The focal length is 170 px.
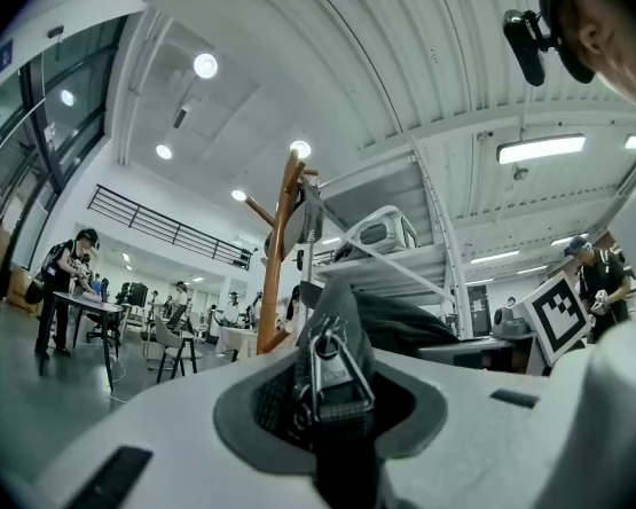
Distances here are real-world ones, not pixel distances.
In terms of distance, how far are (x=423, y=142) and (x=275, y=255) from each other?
175.7 cm

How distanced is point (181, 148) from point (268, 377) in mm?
5545

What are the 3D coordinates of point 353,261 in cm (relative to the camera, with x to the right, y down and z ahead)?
(14.4, 3.0, 69.1)

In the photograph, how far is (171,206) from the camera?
13.774 feet

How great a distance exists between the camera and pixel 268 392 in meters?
0.068

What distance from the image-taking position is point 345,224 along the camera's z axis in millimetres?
1171

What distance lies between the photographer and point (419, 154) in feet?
2.004

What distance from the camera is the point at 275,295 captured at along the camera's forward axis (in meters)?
0.351

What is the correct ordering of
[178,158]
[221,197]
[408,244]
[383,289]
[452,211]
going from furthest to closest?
[221,197]
[178,158]
[452,211]
[383,289]
[408,244]

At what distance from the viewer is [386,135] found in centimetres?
146.8

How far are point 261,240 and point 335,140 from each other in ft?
18.168

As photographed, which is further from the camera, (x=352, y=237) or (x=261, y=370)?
(x=352, y=237)

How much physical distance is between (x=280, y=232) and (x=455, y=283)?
0.494 meters

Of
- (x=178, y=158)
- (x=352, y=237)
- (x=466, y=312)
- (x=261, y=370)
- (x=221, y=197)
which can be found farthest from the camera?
(x=221, y=197)

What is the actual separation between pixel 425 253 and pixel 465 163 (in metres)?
2.012

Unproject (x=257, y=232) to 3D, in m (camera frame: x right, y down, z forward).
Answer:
(-2.313, -0.862, 6.400)

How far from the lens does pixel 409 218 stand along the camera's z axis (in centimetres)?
104.4

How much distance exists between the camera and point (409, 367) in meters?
0.070

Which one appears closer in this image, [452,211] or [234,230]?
[452,211]

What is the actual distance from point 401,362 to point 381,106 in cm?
182.7

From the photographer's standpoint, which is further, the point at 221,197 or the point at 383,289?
the point at 221,197

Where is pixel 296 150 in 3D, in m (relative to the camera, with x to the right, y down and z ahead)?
(-0.073, -0.343, 0.524)

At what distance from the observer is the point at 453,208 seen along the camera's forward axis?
2275mm
